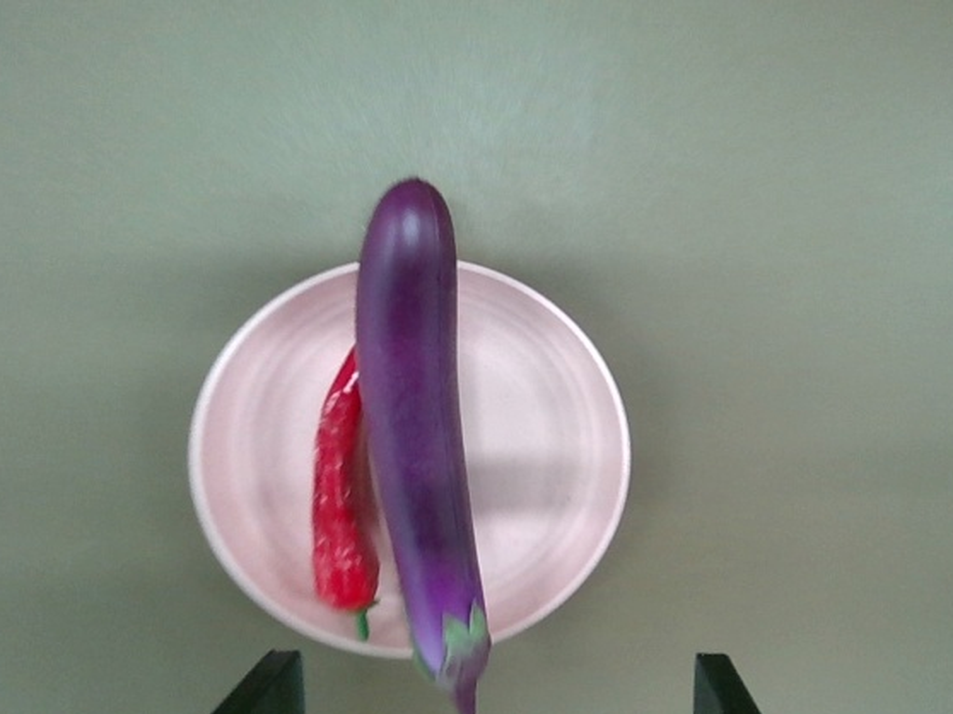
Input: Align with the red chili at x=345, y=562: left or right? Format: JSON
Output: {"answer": "left"}
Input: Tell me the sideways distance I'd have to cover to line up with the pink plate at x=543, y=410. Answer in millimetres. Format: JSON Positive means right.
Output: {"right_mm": 10}
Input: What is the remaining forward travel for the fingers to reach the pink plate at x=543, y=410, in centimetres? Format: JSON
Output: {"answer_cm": 17.5}
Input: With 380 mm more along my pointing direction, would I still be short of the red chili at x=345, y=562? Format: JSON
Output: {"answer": false}
